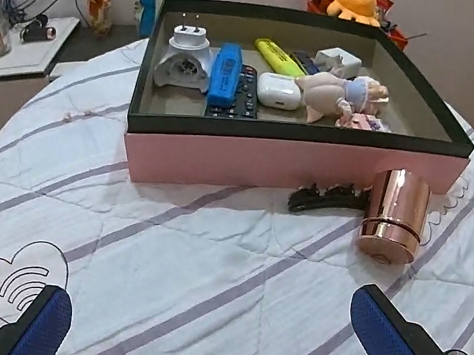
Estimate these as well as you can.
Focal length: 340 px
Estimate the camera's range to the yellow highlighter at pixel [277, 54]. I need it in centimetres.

The depth is 35.2cm.

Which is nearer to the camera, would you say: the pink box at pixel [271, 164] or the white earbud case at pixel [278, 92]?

The pink box, by the look of it.

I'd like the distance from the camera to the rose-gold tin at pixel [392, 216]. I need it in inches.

7.7in, roughly.

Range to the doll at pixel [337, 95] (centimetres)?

Depth: 27.5cm.

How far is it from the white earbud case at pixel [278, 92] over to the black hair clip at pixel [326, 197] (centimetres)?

They're about 11.3cm apart.

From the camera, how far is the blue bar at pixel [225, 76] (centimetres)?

Looks like 28.4cm.

